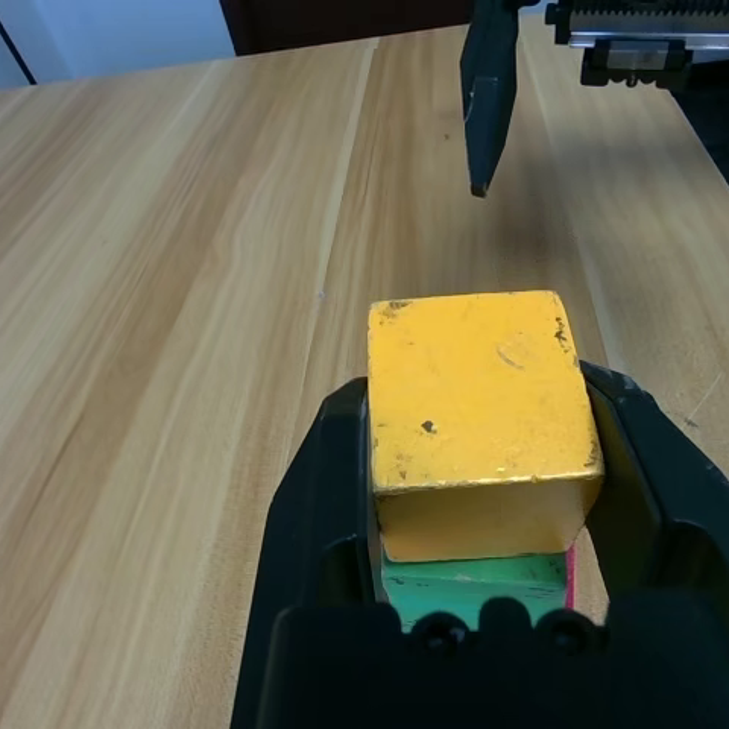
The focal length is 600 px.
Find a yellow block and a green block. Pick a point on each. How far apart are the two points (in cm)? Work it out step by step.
Yellow block: pixel (488, 470), depth ≈ 10.2 cm
Green block: pixel (419, 588), depth ≈ 12.7 cm
Gap across the image ≈ 3.2 cm
Depth gap = 12.7 - 10.2 = 2.5 cm
Straight-line distance = sqrt(gap across the image^2 + depth gap^2) = sqrt(3.2^2 + 2.5^2) = 4.1 cm
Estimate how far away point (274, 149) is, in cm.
42.6
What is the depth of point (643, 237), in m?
0.309
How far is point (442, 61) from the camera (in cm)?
48.7
